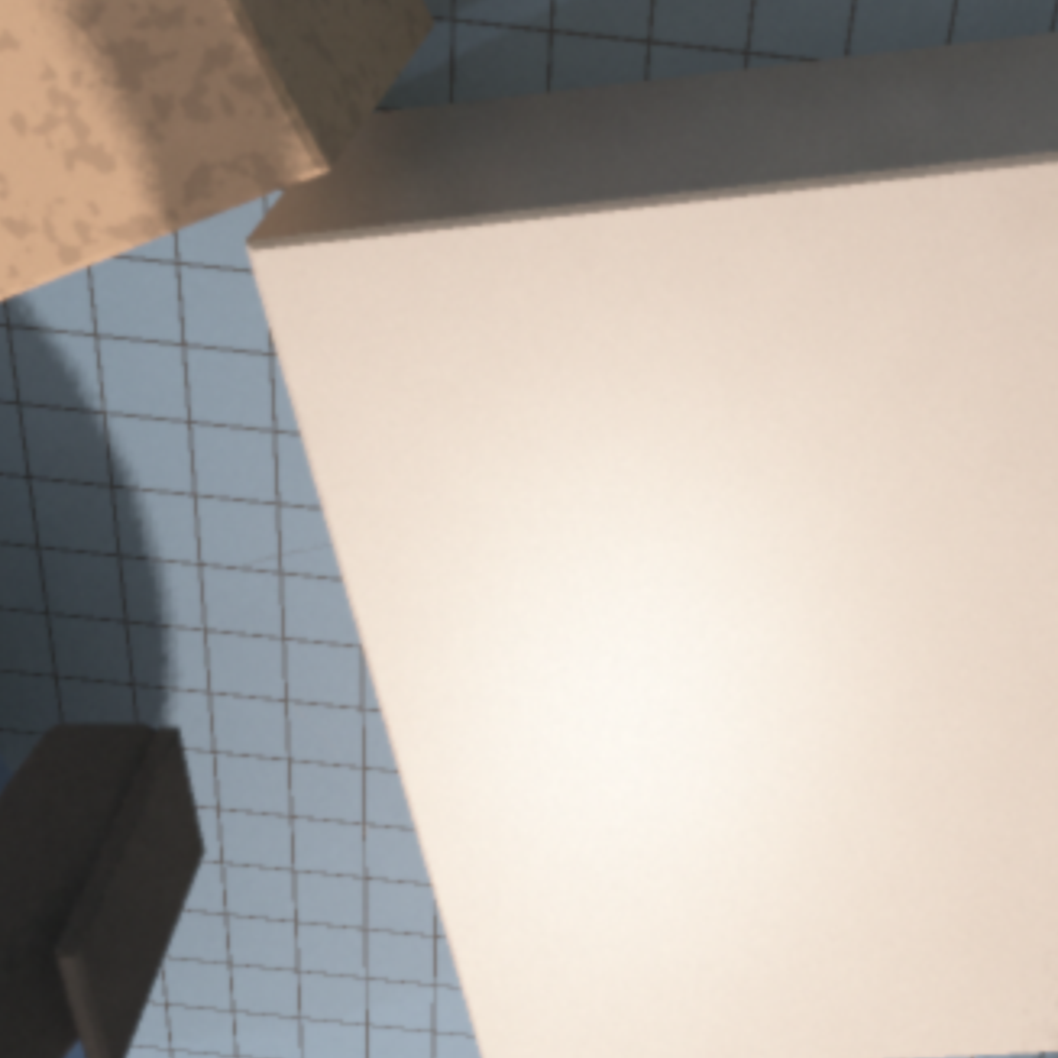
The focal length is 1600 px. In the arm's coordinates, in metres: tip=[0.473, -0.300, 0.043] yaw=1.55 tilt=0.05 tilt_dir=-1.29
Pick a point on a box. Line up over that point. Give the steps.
Box: pixel (871, 516)
Where the gripper would land: (716, 508)
Gap right in the image ≈ 0.017 m
Gap up in the image ≈ -0.001 m
Image right, in the arm's axes = (cos(yaw), sin(yaw)) = (cos(1.55), sin(1.55)) = (0.021, 1.000)
Image up, in the arm's axes = (-sin(yaw), cos(yaw)) = (-1.000, 0.021)
Move = gap right × image right + gap up × image up = 0.017 × (0.021, 1.000) + (-0.001) × (-1.000, 0.021) = (0.001, 0.017) m
New position = tip + move = (0.473, -0.300) + (0.001, 0.017) = (0.474, -0.283) m
Distance to move = √(0.001² + 0.017²) = 0.017 m
Already lined up (within 0.02 m)? 0.017 < 0.02, so yes
